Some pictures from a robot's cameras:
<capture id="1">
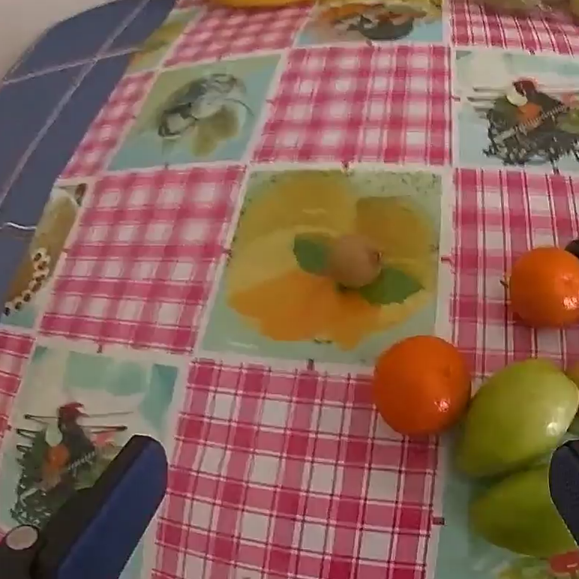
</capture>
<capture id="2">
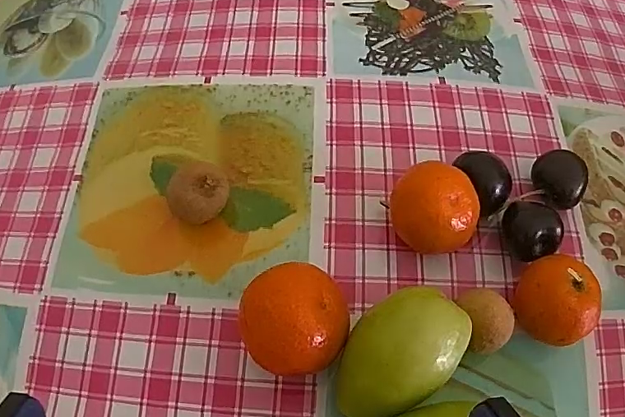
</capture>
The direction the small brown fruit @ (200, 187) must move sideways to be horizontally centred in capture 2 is right.
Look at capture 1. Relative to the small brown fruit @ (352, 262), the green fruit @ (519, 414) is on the right in the image.
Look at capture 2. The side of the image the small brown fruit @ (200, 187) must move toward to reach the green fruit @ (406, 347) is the right.
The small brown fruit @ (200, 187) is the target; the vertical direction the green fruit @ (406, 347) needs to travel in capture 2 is up.
